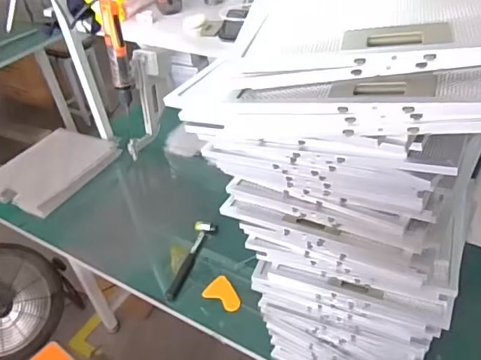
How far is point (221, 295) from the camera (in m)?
1.091
